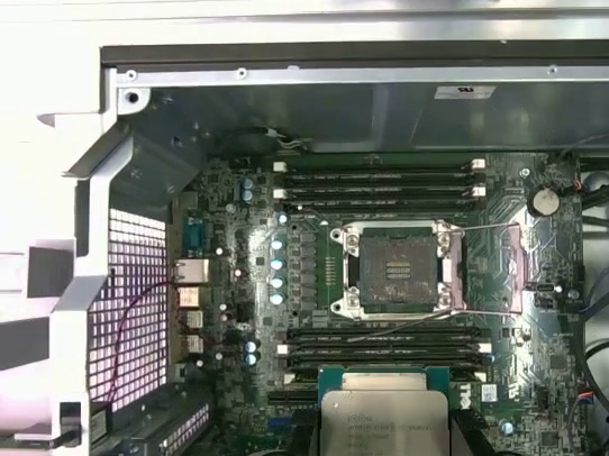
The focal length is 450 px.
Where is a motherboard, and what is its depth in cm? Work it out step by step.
Pixel: (398, 261)
Edges: (177, 311), (558, 313)
Size in the image = √((558 − 177)² + (313 − 311)²) = 381 px
Real size ≈ 28.7 cm
Distance from the camera = focal length × real size ÷ size in the image = 450 × 28.7 ÷ 381 = 33.9 cm
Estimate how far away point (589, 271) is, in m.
0.35
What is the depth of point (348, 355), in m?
0.34
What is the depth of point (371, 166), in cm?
34.5
